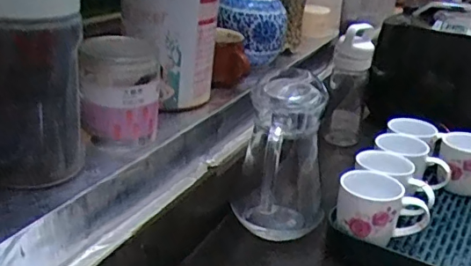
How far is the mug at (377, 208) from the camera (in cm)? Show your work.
Edge pixels: (336, 208), (429, 208)
Actual size ≈ 12.4 cm
Size in the image = 429 - 336 = 93 px
Focal length ≈ 500 px
Distance = focal length * actual size / size in the image = 500 * 12.4 / 93 = 66.7 cm
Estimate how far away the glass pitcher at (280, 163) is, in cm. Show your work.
Edge pixels: (284, 67), (276, 241)
Actual size ≈ 23.5 cm
Size in the image = sqrt((284 - 276)^2 + (241 - 67)^2) = 174 px
Distance = focal length * actual size / size in the image = 500 * 23.5 / 174 = 67.5 cm
